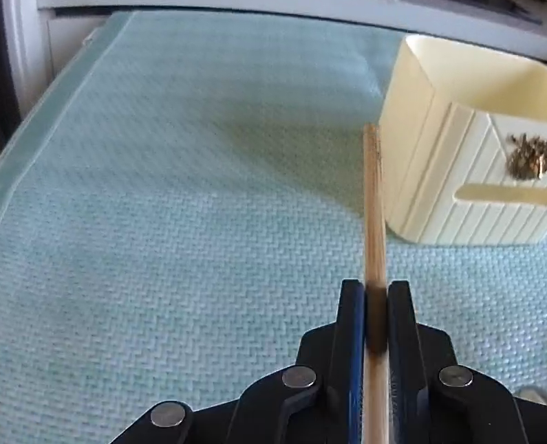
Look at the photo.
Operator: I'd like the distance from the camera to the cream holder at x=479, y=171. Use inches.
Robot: 10.4 inches
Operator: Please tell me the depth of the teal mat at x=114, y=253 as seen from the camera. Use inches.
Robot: 11.7 inches
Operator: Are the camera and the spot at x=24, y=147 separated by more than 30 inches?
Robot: No
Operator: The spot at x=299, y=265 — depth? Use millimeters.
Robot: 304 millimeters
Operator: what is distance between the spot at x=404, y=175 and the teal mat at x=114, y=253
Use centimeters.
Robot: 22.1 centimeters
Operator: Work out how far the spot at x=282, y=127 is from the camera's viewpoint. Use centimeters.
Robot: 42.3 centimeters
